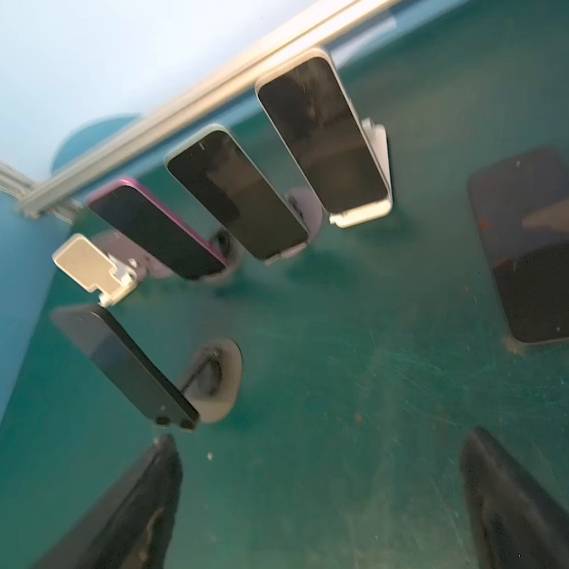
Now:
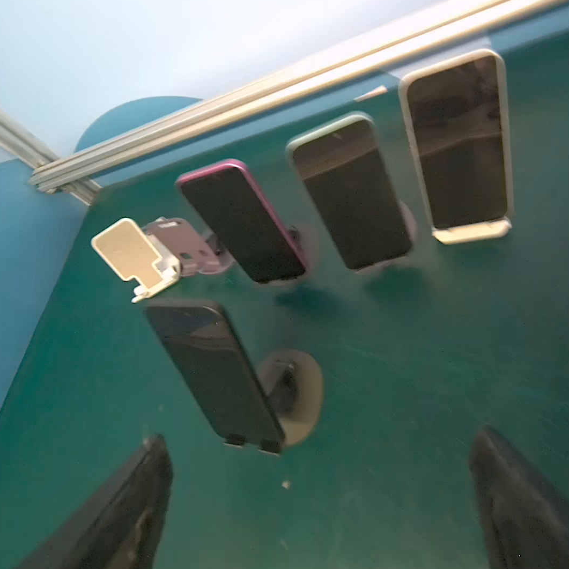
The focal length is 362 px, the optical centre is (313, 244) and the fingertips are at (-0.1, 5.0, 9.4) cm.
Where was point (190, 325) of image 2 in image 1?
[83, 328]
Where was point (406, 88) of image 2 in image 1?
[258, 93]
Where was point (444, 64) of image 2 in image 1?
[284, 67]
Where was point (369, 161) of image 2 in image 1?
[238, 165]
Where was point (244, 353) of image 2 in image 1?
[138, 347]
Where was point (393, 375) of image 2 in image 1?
[296, 352]
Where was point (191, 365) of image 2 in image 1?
[103, 362]
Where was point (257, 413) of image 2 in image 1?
[166, 397]
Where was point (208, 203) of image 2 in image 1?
[118, 217]
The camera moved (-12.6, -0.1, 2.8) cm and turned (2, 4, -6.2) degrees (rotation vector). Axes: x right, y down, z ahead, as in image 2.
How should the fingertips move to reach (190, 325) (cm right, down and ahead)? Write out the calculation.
Match in image 1: (83, 328)
Lens distortion: small
With the camera's turn undone = (83, 328) rotated by (-2, -4, 6.2) degrees = (35, 318)
Parallax in x = 35 - 190 = -155 px
Pixels from centre = 35 - 313 = -278 px
Depth = (focal length * move right - pixels from centre * move ahead) / parallax = (362 * (-12.6) - (-278) * 2.8) / (-155) = (-4561.2 - (-778.4)) / (-155) = -3782.8 / (-155) = 24.4 cm
Right of the camera: about -8.3 cm
Down from the camera: about 5.1 cm
Offset = (right, down, depth) - fingertips = (-8.3, 5.1, 24.4) - (-0.1, 5.0, 9.4) = (-8.2, 0.1, 15.0) cm
Between the fingers? no
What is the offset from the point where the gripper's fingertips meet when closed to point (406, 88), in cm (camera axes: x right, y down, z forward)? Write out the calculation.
Match in image 1: (258, 93)
Lens distortion: small
With the camera's turn undone = (258, 93) rotated by (-2, -4, 6.2) degrees = (249, 100)
Parallax in x = 249 - 406 = -157 px
Pixels from centre = 249 - 313 = -64 px
Depth = (focal length * move right - pixels from centre * move ahead) / parallax = (362 * (-12.6) - (-64) * 2.8) / (-157) = (-4561.2 - (-179.2)) / (-157) = -4382 / (-157) = 27.9 cm
Right of the camera: about 7.1 cm
Down from the camera: about -11.2 cm
Offset = (right, down, depth) - fingertips = (7.1, -11.2, 27.9) - (-0.1, 5.0, 9.4) = (7.2, -16.2, 18.5) cm
Between the fingers? no
